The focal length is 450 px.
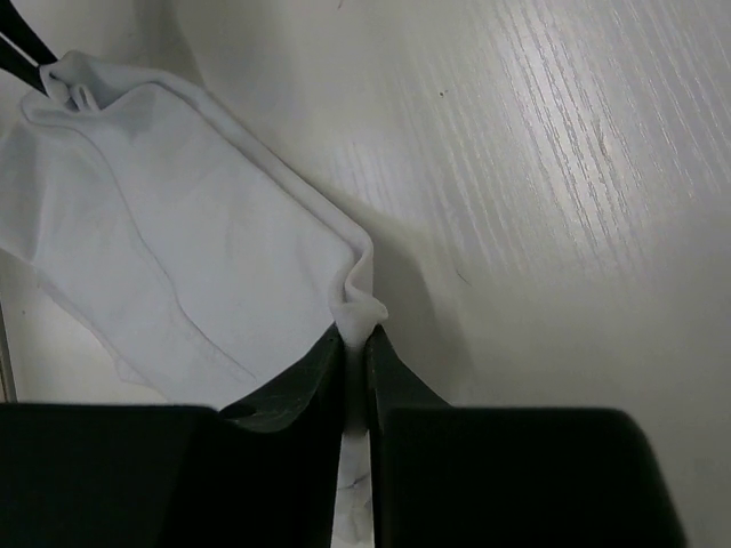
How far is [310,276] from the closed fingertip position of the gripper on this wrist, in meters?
0.049

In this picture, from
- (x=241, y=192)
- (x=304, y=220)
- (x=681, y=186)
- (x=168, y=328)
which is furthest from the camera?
(x=168, y=328)

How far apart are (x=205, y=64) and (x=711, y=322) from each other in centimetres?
24.2

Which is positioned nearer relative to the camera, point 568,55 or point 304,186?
point 568,55

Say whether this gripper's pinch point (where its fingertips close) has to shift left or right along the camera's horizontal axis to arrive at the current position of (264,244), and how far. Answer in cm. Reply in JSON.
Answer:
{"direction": "left", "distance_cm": 4.5}

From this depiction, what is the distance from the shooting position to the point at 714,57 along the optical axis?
0.383ft

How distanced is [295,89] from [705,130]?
0.152 metres

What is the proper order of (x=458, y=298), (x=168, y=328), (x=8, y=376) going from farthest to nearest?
(x=8, y=376)
(x=168, y=328)
(x=458, y=298)

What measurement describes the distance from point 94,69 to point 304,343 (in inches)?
7.39

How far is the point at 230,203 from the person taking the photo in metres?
0.216

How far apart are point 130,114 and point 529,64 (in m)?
0.213

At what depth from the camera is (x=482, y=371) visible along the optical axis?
155mm

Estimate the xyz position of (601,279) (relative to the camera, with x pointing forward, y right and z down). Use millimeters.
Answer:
(134, 68, 3)

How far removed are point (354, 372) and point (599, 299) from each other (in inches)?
3.02

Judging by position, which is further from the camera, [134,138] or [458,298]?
[134,138]

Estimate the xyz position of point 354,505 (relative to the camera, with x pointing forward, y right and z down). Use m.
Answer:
(0.175, -0.008, 0.092)

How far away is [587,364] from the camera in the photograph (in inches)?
5.38

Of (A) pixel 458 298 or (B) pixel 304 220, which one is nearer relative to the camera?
(A) pixel 458 298

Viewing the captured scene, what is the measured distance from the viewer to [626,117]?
12.8 cm

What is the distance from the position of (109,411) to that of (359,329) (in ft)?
0.340

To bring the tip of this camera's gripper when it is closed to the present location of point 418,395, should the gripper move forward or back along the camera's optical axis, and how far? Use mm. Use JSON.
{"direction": "back", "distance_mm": 66}

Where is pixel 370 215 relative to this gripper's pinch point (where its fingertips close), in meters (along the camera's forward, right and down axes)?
(0.028, 0.004, -0.041)

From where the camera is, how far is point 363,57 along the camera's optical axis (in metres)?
0.176

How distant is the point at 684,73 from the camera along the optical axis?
12.0 cm

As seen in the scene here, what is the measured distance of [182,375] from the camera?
23.8cm

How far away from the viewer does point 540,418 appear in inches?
1.31

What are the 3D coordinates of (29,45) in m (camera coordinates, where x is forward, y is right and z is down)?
(0.211, -0.164, -0.107)
